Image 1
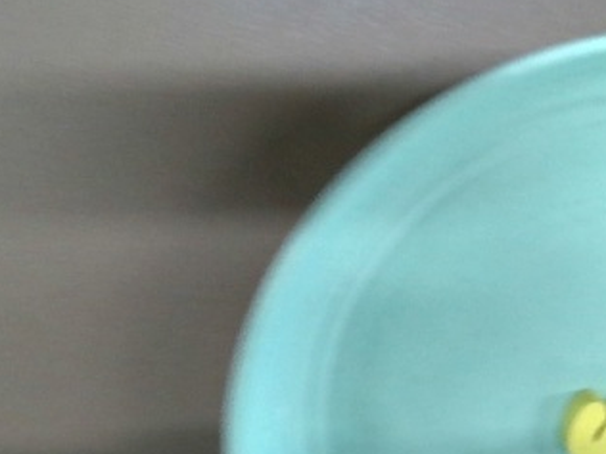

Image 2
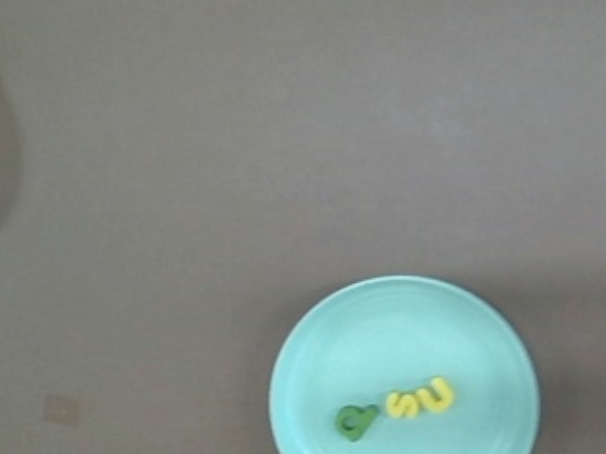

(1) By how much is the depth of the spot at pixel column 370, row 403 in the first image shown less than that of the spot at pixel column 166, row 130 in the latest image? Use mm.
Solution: 403 millimetres.
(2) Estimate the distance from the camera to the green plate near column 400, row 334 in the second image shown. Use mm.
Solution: 553 millimetres.
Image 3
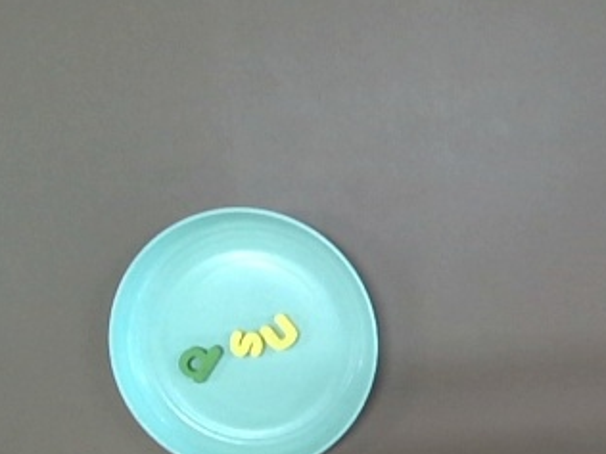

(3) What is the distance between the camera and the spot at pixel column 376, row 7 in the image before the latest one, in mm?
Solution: 554 millimetres.
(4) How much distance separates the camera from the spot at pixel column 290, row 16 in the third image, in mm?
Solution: 572 millimetres.
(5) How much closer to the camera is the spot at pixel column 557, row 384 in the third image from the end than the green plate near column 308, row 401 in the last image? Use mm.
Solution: 372 millimetres.
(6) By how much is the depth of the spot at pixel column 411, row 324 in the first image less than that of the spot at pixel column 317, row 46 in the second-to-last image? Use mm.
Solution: 379 millimetres.
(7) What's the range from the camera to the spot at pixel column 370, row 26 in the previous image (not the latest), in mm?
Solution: 555 millimetres.
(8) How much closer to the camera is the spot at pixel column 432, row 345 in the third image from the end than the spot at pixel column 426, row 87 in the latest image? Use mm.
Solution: 365 millimetres.
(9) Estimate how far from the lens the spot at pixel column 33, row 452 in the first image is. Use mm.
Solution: 210 millimetres.
